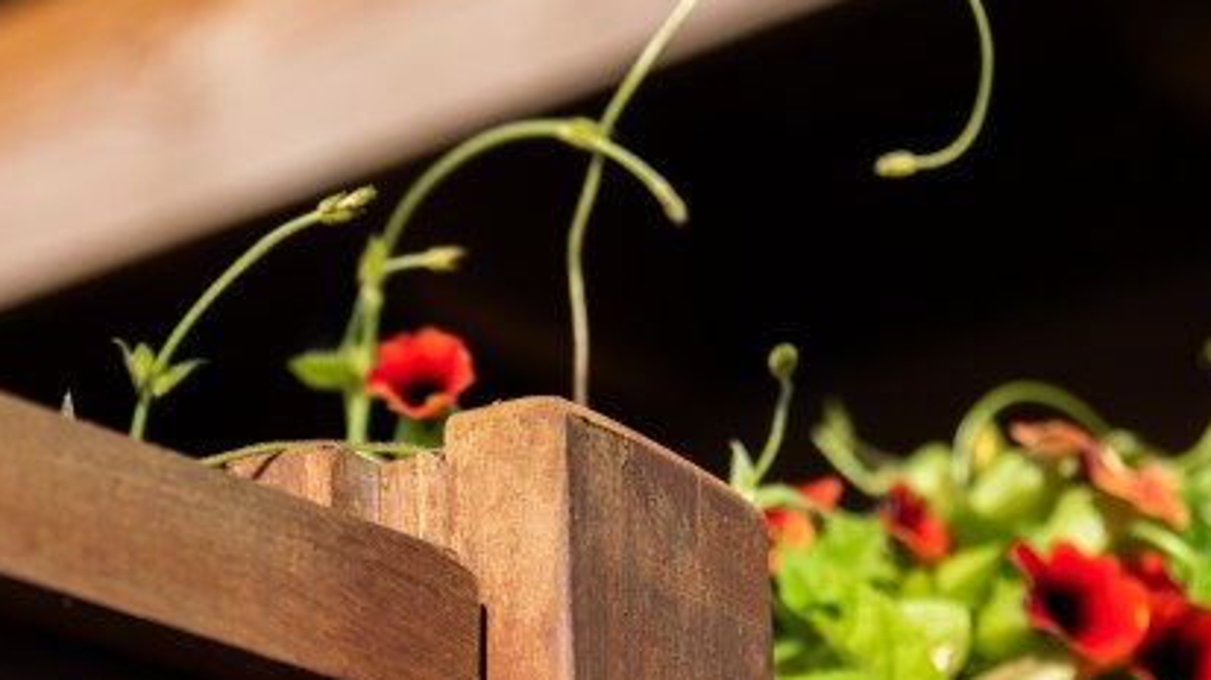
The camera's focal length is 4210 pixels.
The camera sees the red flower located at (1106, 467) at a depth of 101.0 centimetres.
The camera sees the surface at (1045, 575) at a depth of 95.0 centimetres.
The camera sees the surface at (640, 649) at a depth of 74.5 centimetres.
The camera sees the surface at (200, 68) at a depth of 143.1 centimetres.
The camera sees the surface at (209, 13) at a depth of 143.4 centimetres.
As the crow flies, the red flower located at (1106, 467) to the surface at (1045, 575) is 6.9 centimetres.
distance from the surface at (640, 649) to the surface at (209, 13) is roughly 72.5 centimetres
